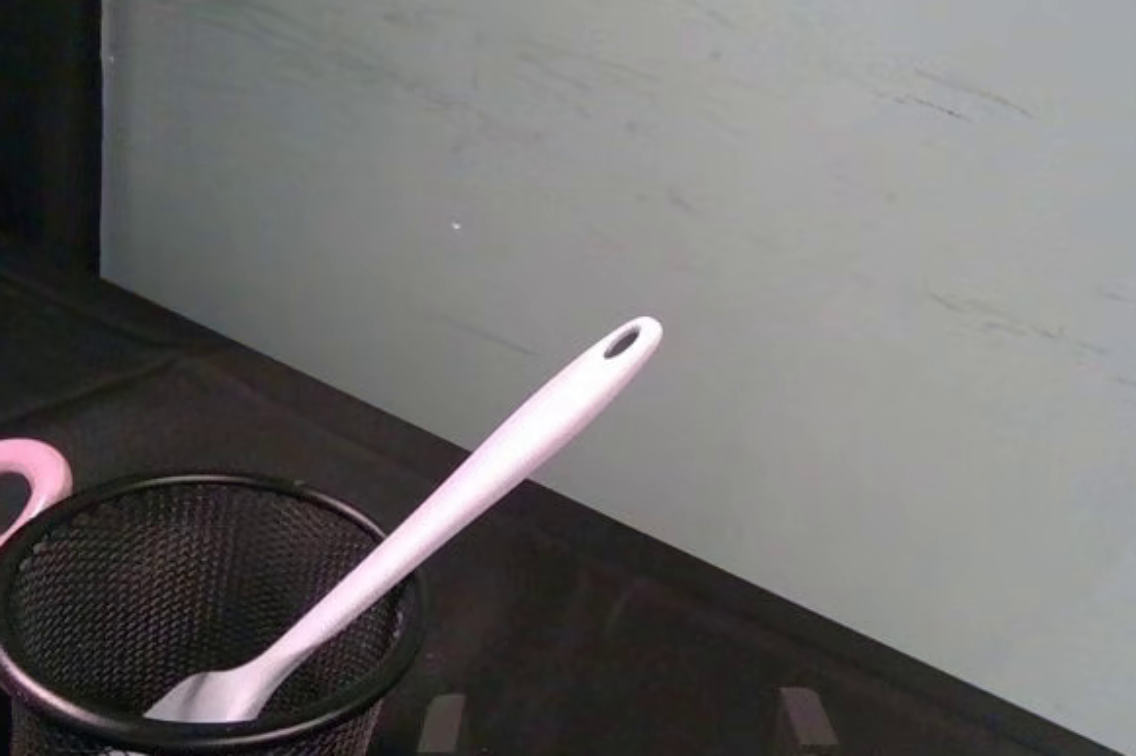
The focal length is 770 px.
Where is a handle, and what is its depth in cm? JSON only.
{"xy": [591, 381], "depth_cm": 18.6}
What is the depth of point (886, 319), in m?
0.643
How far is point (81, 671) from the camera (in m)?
0.196
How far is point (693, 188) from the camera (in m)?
0.653
